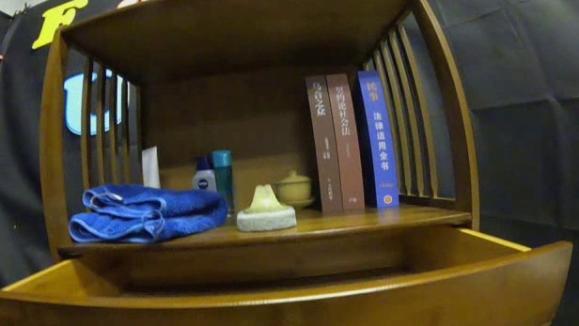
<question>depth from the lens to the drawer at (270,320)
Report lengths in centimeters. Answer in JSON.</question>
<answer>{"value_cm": 15.5}</answer>
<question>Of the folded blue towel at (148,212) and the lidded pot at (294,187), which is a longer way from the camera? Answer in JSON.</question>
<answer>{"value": "lidded pot"}</answer>
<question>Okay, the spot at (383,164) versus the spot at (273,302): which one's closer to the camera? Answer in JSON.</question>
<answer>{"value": "spot at (273,302)"}</answer>
